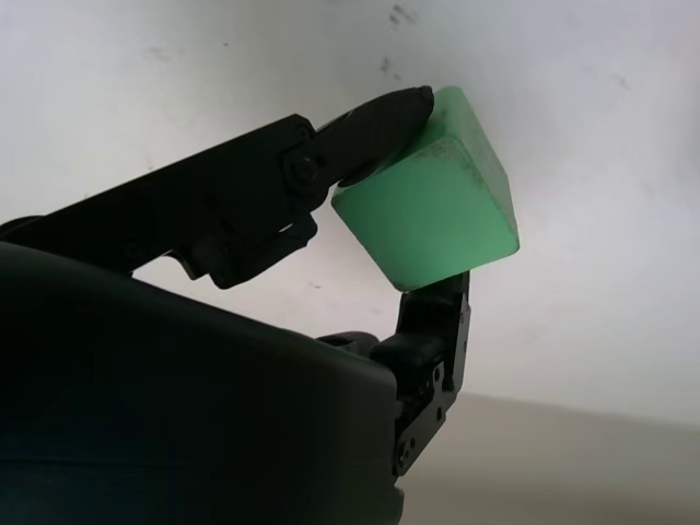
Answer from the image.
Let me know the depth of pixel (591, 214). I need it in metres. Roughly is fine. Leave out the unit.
0.26
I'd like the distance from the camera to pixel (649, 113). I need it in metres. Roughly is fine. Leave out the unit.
0.20
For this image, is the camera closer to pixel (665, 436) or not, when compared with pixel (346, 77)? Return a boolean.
false
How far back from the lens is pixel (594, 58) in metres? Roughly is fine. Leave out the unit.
0.18
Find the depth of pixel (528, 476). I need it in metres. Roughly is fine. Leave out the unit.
0.64
